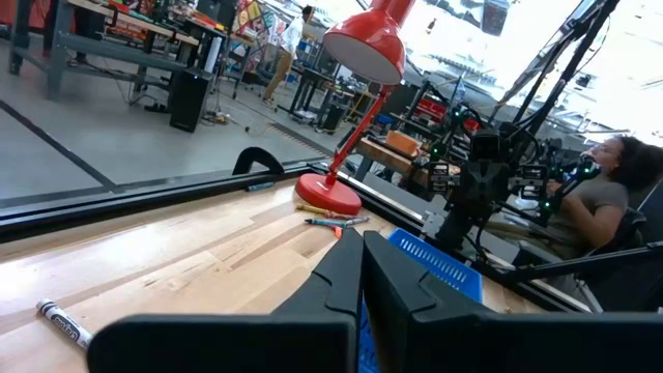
Operator: Give the depth of point (x=62, y=132) relative to the camera. Round it.
Robot: The depth is 242cm.
Operator: Please tell me the depth of point (x=276, y=220) as seen from the camera. Round it.
Robot: About 55cm from the camera.
Operator: Find the distance between point (x=215, y=226) and the camera. Round it.
Robot: Roughly 46cm from the viewpoint.
Operator: Distance of point (x=373, y=220) from the lens? Round it.
Robot: Roughly 74cm from the viewpoint.
Operator: What's the distance to point (x=469, y=22) from the camera position? Round it.
Robot: Estimated at 497cm.
